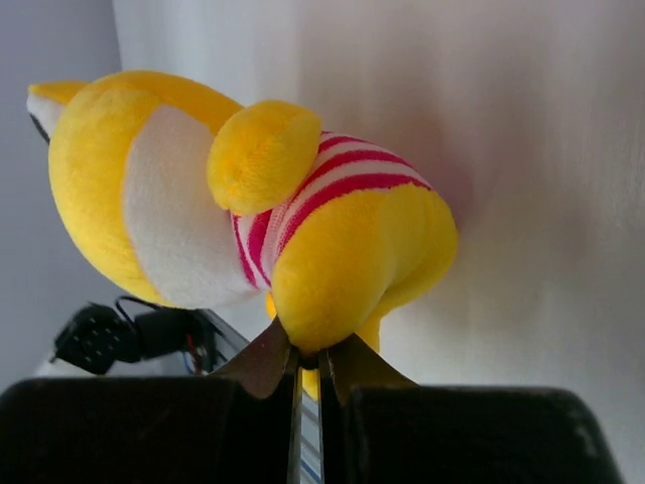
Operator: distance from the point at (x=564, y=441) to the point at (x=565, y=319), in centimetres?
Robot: Somewhere around 11.5 centimetres.
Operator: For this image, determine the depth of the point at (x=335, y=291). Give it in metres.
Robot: The point at (x=335, y=291) sits about 0.091 metres away.
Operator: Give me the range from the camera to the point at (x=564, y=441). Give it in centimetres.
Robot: Looks like 3.1 centimetres.
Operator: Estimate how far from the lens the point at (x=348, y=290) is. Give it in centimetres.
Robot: Roughly 9.2 centimetres.
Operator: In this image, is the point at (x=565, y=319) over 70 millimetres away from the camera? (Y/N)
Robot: Y
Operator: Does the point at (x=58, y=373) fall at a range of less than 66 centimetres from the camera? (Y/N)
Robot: Y
